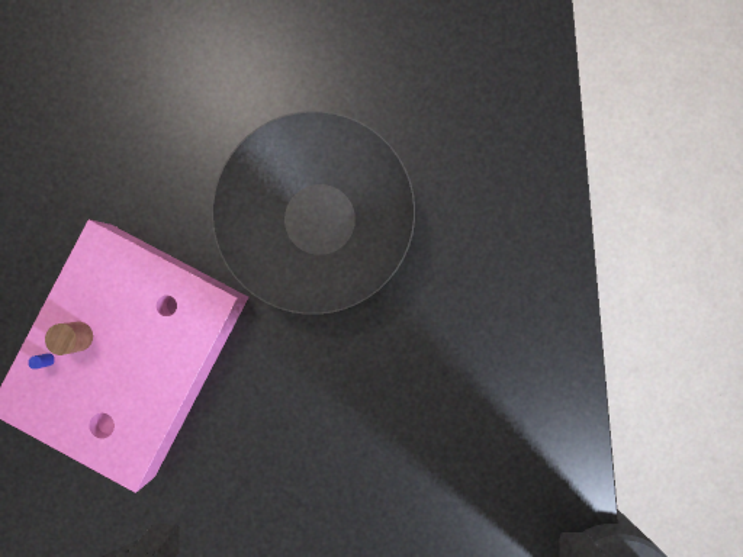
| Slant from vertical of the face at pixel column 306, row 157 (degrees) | 54 |
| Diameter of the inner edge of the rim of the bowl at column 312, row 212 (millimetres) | 156 |
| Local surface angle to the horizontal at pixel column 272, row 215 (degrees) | 35 |
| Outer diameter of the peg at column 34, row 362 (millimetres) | 10 |
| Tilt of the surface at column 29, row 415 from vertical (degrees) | 90 |
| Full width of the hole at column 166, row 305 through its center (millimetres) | 17 |
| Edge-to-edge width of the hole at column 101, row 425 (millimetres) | 21 |
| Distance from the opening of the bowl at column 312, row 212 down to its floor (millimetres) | 39 |
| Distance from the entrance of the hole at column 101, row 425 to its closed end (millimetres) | 11 |
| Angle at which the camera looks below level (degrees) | 88 |
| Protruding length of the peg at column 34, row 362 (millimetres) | 14 |
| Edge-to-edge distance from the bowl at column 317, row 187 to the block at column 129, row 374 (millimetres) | 16 |
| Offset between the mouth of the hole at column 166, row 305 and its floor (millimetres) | 18 |
